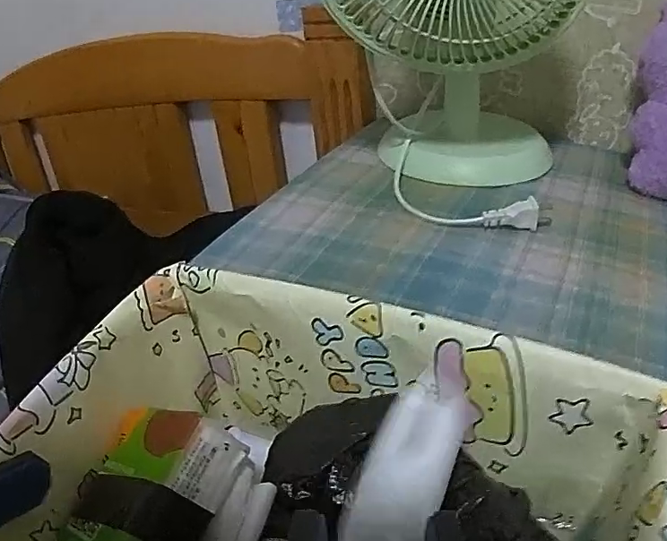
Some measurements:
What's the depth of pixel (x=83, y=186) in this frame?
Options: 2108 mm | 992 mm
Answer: 992 mm
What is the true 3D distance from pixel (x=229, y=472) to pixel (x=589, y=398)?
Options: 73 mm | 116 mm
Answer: 116 mm
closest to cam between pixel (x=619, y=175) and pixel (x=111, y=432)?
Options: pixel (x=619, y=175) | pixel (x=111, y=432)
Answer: pixel (x=111, y=432)
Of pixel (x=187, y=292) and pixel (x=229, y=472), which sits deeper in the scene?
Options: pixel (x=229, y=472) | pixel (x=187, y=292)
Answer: pixel (x=187, y=292)
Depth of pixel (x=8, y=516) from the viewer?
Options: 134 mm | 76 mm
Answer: 134 mm
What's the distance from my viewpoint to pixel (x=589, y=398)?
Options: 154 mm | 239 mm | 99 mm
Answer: 154 mm
